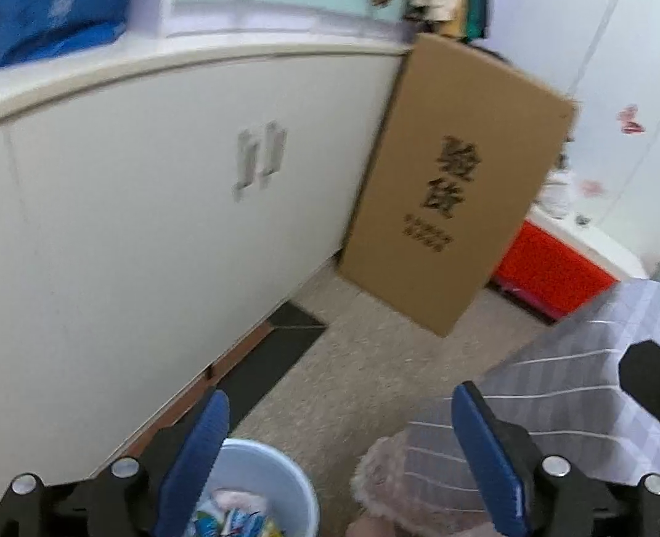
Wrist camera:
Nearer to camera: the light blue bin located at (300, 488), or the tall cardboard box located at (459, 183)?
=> The light blue bin
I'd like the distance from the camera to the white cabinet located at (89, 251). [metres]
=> 0.397m
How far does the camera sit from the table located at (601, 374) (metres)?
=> 0.236m
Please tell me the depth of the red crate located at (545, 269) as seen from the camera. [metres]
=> 1.269m
